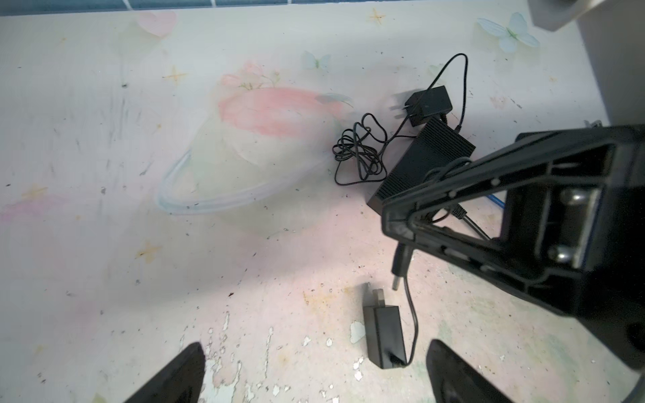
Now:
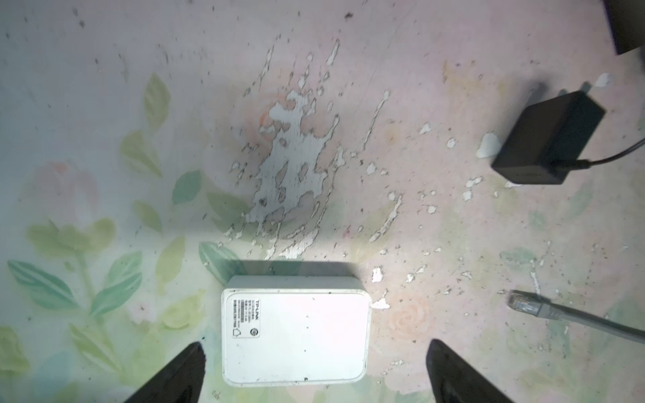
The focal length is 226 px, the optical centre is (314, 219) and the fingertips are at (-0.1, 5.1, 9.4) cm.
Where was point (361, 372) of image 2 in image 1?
out of view
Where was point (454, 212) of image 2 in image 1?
[354, 395]
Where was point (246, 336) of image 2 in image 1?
out of view
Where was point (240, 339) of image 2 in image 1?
out of view
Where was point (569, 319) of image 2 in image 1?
out of view
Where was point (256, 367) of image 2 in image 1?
out of view
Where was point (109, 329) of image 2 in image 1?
out of view
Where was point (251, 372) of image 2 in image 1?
out of view
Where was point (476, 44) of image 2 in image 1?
[319, 273]
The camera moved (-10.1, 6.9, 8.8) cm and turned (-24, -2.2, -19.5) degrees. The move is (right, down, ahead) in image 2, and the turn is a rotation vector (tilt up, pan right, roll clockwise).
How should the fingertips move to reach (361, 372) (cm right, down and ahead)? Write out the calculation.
Same point in image 1: out of view, so can't triangulate
Estimated depth ≈ 16.9 cm
Right of the camera ≈ 3.6 cm
Down from the camera ≈ 10.6 cm
From the fingertips = (right, down, depth) - fingertips = (3.6, 10.6, 16.9) - (-0.1, 5.1, 9.4) = (3.7, 5.5, 7.5) cm
Between the fingers? no
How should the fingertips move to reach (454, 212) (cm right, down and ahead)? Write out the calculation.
Same point in image 1: (354, 395)
Lens distortion: small
With the camera's turn undone = (354, 395) rotated by (24, 2.2, 19.5) degrees = (319, 280)
Parallax in x = 319 - 454 = -135 px
Pixels from centre = 319 - 314 = 5 px
Depth = (focal length · move right - pixels from centre · move ahead) / parallax = (226 · (-10.1) - 5 · 8.8) / (-135) = (-2282.6 - 44) / (-135) = -2326.6 / (-135) = 17.2 cm
Right of the camera = (x - centre x) · depth / focal length = (454 - 314) · 17.2 / 226 = 10.7 cm
Down from the camera = (y - centre y) · depth / focal length = (212 - 219) · 17.2 / 226 = -0.5 cm
From the fingertips = (right, down, depth) - fingertips = (10.7, -0.5, 17.2) - (-0.1, 5.1, 9.4) = (10.8, -5.6, 7.8) cm
Between the fingers? no
